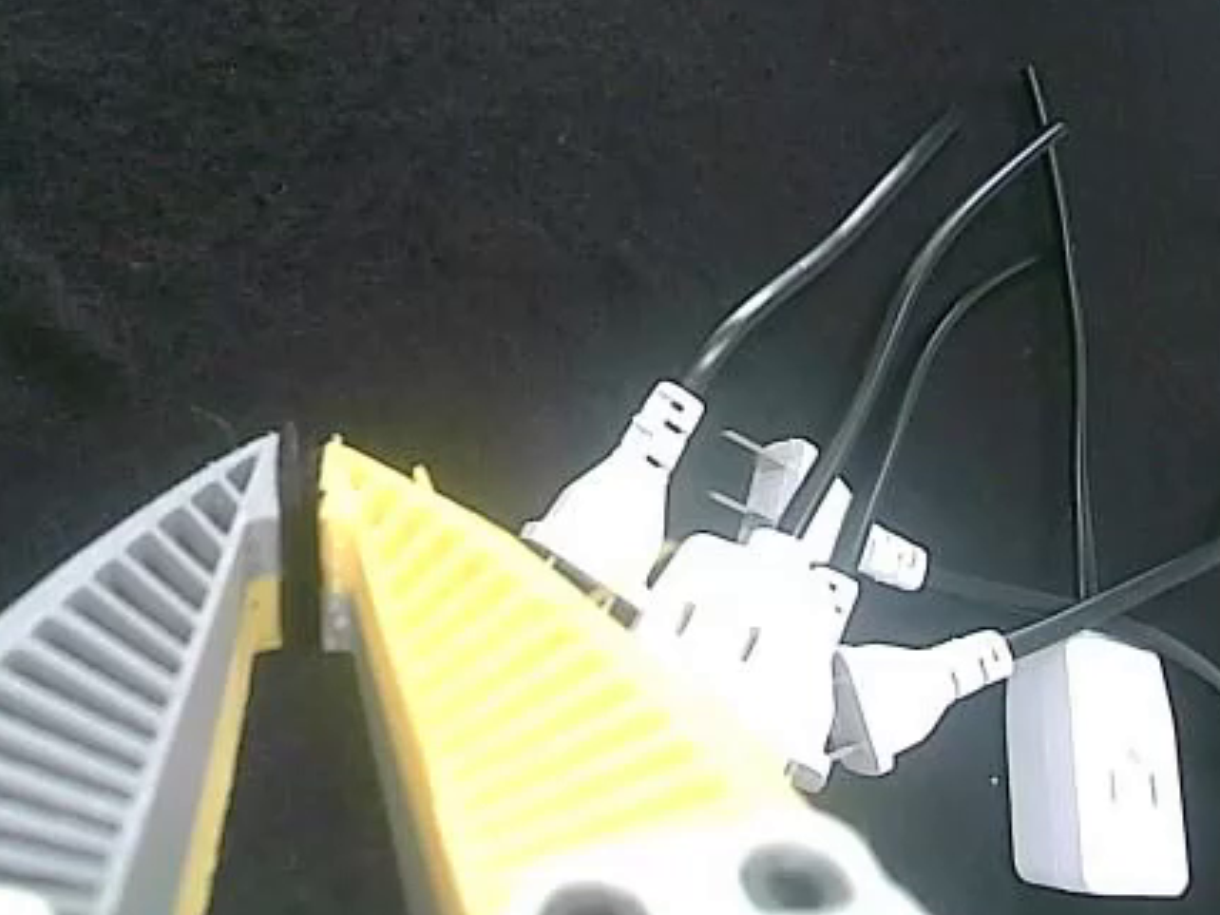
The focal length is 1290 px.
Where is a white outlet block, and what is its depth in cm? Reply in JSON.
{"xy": [1098, 762], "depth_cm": 25.1}
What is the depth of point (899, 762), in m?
0.250
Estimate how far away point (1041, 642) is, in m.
0.255
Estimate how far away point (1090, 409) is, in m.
0.297
